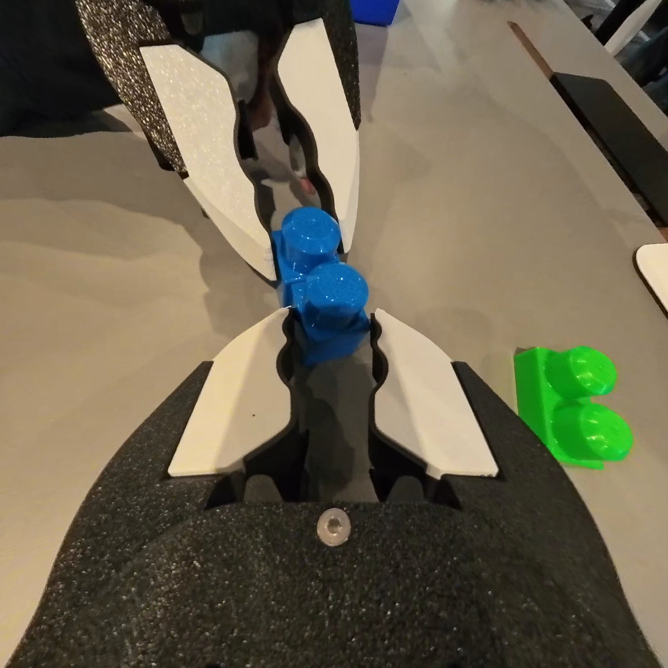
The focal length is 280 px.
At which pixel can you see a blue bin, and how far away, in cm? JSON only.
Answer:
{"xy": [372, 14], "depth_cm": 31.3}

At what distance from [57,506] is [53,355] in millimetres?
68

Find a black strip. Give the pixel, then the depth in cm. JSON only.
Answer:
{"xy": [614, 119], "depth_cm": 35.0}

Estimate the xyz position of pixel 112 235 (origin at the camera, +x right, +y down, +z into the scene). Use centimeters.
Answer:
(-13.1, -5.8, 16.6)

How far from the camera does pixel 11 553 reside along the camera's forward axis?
0.11 m

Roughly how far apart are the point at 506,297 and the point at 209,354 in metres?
0.20

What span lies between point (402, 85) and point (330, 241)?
0.28 m

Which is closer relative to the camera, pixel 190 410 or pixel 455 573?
pixel 455 573

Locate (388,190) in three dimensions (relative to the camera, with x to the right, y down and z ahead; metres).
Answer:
(0.043, -0.116, 0.225)

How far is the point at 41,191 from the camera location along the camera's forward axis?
16.7cm

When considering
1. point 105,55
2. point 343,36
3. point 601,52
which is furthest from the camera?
point 601,52

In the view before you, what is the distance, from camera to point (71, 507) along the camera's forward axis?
4.59 inches

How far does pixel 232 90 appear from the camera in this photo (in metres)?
0.11

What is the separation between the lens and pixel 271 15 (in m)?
0.11

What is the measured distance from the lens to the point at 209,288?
16.5 centimetres

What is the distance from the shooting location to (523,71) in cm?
35.2

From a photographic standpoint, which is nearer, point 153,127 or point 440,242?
point 153,127

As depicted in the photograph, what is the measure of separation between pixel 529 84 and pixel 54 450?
553 mm

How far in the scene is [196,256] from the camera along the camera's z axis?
0.560ft
